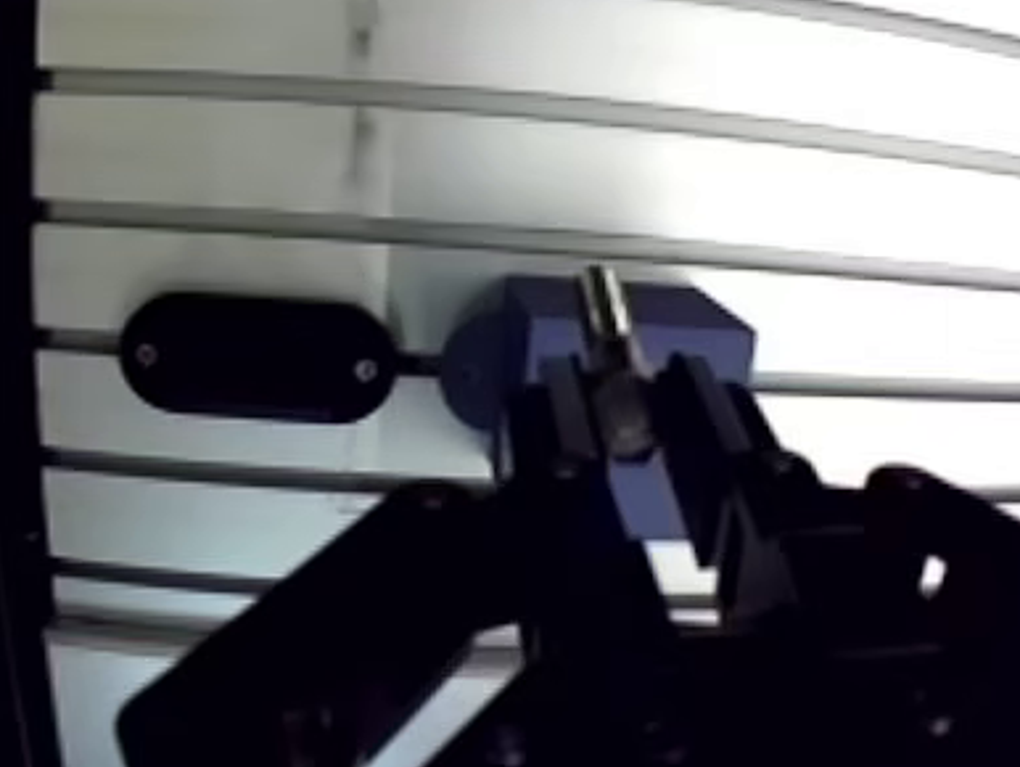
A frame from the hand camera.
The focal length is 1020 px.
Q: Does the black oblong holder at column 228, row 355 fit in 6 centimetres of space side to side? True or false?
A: True.
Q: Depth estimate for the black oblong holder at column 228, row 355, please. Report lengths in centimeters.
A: 36.6
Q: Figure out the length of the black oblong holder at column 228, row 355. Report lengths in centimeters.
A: 10.4
